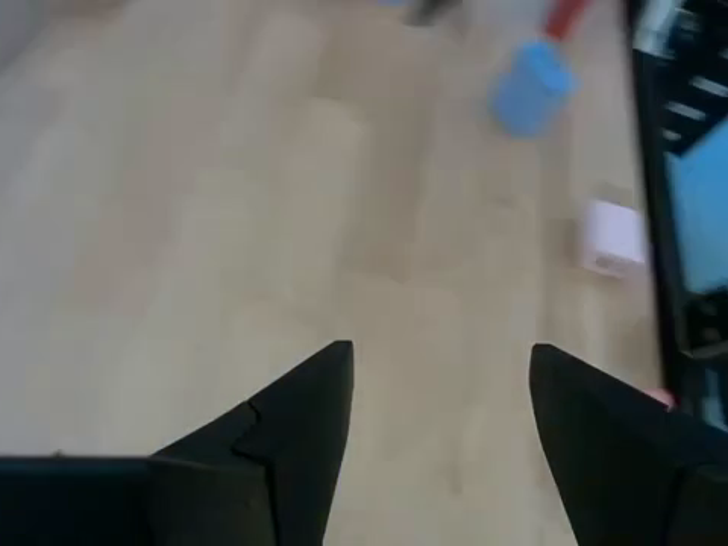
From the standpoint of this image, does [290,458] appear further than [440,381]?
No

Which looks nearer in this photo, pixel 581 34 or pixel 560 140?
pixel 560 140

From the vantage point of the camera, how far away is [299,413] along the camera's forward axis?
0.234 ft

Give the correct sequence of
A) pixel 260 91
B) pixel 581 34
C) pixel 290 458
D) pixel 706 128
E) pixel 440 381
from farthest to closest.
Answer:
pixel 706 128 > pixel 581 34 > pixel 260 91 > pixel 440 381 > pixel 290 458

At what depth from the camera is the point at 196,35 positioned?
0.364 metres

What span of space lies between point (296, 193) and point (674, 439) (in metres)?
0.285

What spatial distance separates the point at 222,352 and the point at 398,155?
0.184 metres

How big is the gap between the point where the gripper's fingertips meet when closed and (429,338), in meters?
0.191

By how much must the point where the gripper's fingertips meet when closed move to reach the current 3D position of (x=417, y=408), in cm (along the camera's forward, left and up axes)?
(16.8, -1.4, -5.7)

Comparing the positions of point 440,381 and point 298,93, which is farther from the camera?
point 298,93

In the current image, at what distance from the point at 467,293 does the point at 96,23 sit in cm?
31.5

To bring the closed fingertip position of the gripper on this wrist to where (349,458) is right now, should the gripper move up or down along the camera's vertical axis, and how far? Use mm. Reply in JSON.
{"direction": "down", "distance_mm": 78}

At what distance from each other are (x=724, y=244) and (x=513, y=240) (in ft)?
5.410

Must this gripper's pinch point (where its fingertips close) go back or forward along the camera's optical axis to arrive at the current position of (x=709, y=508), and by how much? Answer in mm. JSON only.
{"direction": "back", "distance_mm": 58}

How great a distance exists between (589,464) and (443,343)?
0.222m

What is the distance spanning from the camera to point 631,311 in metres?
0.339

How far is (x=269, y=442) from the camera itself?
2.48 inches

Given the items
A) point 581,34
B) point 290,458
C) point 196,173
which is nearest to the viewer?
point 290,458

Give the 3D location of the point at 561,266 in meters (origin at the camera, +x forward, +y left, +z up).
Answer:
(0.343, -0.142, 0.005)

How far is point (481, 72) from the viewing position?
41.6 centimetres

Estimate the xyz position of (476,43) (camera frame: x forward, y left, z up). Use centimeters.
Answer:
(43.2, -10.1, 20.5)

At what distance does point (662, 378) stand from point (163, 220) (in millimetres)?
338

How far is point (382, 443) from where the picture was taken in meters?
0.265

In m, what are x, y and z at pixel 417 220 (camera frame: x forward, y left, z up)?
(0.334, -0.037, 0.035)

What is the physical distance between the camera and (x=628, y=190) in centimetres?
39.3

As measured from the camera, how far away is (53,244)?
0.906 ft

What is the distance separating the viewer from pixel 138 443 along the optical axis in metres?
0.242
